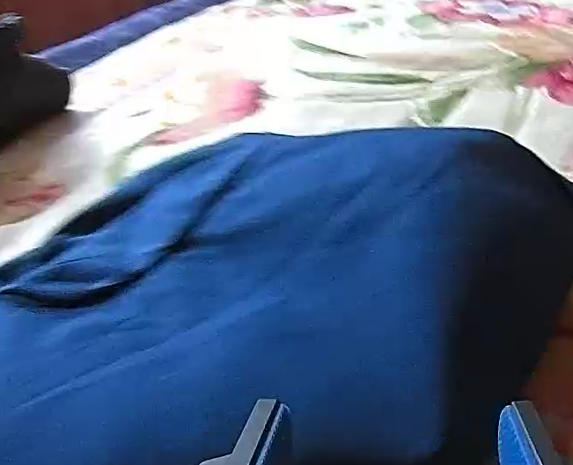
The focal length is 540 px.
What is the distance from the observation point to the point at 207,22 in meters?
0.73

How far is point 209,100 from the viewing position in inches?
20.60

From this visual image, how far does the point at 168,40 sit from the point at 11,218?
374mm

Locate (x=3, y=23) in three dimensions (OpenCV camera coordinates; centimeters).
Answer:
(-30.8, -22.4, 50.5)

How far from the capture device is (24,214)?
0.42 metres

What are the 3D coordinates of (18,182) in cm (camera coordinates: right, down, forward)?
(-24.8, -5.0, 46.9)

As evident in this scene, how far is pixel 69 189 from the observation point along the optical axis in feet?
1.45

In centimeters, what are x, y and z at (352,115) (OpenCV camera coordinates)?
(5.2, -9.6, 44.8)

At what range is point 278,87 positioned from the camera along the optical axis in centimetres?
52.0

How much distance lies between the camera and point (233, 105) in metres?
0.50

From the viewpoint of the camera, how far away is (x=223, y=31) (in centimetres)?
69.4

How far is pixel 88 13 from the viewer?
44.17 inches

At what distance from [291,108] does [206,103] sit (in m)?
0.09

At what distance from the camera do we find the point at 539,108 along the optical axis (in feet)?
1.38

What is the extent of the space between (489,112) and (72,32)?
1.00m
